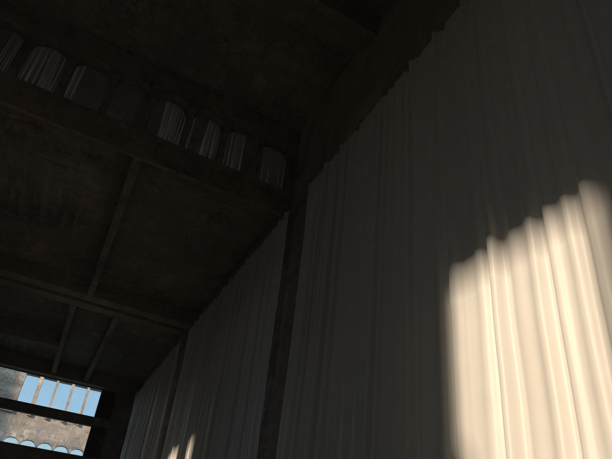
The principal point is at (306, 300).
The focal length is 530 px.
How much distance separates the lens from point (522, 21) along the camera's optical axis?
19.7 ft

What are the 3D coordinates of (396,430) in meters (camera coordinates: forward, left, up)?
(5.72, -0.99, -1.42)

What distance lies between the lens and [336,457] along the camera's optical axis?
22.1ft

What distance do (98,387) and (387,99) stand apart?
68.6ft

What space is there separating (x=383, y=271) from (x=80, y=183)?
8968 mm

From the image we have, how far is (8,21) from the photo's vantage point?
10.8 meters

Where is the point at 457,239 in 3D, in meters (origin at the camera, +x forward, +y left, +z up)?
(5.81, -1.68, 0.67)

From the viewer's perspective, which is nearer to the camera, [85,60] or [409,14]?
[409,14]

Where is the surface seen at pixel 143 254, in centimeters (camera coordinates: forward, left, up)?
(1535, 476, 133)

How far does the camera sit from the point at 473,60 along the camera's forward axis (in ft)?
21.8

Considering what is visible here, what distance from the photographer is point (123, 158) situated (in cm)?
1186

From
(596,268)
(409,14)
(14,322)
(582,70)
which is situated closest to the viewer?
(596,268)

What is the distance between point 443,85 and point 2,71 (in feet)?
27.9

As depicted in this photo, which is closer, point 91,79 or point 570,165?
point 570,165

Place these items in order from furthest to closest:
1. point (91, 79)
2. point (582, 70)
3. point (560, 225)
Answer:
1. point (91, 79)
2. point (582, 70)
3. point (560, 225)

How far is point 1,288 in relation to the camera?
1810 cm

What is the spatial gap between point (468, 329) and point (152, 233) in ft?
36.2

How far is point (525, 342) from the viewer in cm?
450

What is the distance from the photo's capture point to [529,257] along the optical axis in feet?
15.6

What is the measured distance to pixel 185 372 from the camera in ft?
53.8

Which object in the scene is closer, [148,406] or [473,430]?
[473,430]

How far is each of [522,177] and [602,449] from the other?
272 cm

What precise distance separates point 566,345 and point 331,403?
3.77 m
